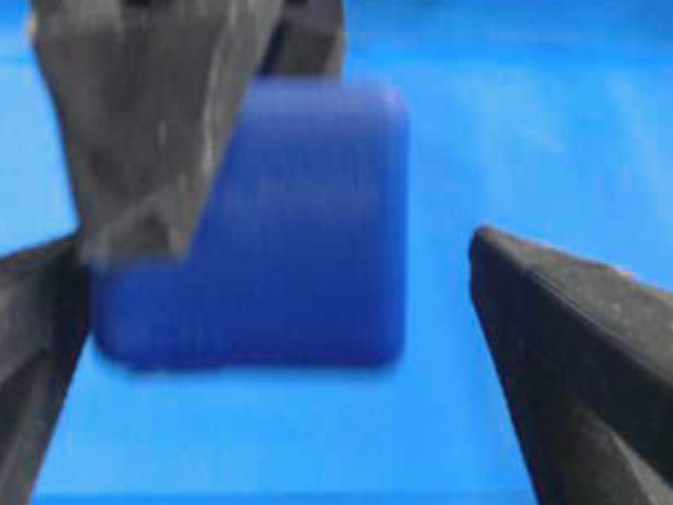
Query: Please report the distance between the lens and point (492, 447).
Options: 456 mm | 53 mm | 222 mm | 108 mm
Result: 456 mm
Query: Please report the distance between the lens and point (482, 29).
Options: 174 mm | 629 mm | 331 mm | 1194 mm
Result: 629 mm
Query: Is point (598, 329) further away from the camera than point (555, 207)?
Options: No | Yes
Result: No
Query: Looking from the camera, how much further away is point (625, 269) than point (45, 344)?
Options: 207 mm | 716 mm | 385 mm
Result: 385 mm
